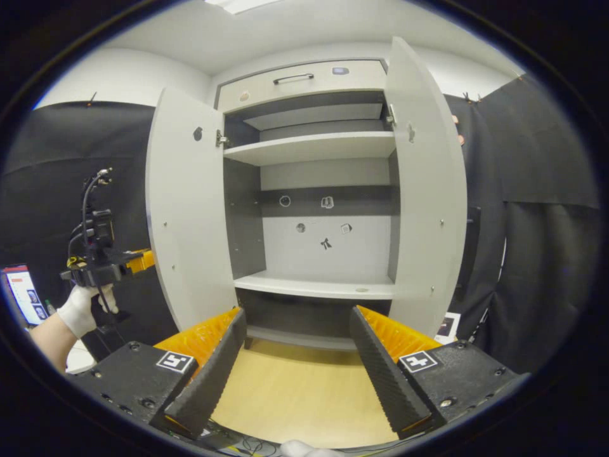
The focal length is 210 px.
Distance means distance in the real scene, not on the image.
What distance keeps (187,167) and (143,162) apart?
848 millimetres

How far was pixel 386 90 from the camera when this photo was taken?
37.2cm

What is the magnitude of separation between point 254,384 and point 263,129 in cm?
114.9

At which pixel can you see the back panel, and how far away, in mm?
[325, 241], 824 mm

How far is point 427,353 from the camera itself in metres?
0.066

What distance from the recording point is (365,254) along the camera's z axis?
0.786 m

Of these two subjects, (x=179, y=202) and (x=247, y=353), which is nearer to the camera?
(x=179, y=202)

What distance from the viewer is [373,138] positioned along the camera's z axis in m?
0.432

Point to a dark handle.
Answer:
(294, 77)

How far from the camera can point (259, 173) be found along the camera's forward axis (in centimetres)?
80.8

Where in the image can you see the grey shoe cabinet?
(320, 143)

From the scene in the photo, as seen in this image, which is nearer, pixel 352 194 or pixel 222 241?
pixel 222 241

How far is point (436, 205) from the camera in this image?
0.237 meters

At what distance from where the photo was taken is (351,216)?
0.777 m

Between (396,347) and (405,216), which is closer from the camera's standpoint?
(396,347)

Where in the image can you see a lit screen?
[19,295]

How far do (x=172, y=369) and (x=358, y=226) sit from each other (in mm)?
776

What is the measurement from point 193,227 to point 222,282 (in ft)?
0.742

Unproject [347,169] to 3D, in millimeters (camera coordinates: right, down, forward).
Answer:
(163, -251, 729)

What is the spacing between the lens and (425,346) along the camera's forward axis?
7.7 cm

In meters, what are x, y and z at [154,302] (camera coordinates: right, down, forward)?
(-0.887, 0.495, 0.894)
